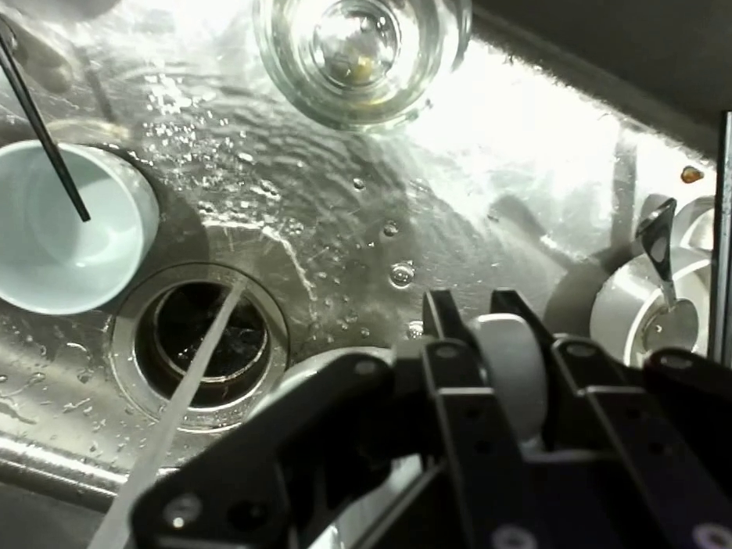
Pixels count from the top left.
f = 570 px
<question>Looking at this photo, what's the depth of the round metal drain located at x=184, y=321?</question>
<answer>38.7 centimetres</answer>
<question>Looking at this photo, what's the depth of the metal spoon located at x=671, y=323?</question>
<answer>35.7 centimetres</answer>
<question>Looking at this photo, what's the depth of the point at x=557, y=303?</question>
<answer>39.1 centimetres</answer>
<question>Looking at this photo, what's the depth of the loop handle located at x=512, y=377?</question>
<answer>13.3 centimetres</answer>
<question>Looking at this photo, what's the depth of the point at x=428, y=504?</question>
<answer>8.6 centimetres</answer>
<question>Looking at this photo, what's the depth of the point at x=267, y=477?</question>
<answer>9.0 centimetres</answer>
